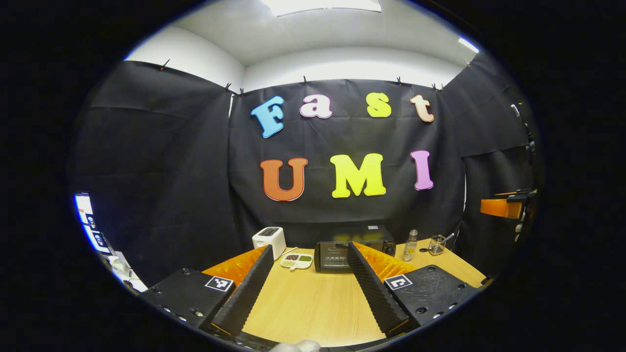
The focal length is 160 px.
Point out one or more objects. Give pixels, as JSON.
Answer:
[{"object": "wooden table", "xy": [313, 303]}]

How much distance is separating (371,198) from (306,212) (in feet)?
1.281

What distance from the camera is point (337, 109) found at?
94.9cm

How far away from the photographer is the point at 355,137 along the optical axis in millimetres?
924

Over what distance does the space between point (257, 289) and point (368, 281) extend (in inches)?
3.15

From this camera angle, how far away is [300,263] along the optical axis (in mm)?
643

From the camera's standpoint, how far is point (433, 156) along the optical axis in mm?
795

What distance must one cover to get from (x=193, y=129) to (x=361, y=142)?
1.029 m

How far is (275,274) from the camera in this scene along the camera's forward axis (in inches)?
21.91

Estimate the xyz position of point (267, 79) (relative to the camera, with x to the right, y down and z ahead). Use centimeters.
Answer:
(-42.0, -108.5, 115.2)

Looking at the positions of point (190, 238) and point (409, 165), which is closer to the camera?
point (190, 238)

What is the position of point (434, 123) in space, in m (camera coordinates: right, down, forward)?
(0.871, -0.450, 0.780)

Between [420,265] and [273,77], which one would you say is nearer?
[420,265]

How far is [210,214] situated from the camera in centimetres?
77.0

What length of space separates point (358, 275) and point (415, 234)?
614 mm

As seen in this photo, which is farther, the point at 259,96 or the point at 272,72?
the point at 272,72

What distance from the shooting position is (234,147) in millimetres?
920

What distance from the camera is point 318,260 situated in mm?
560
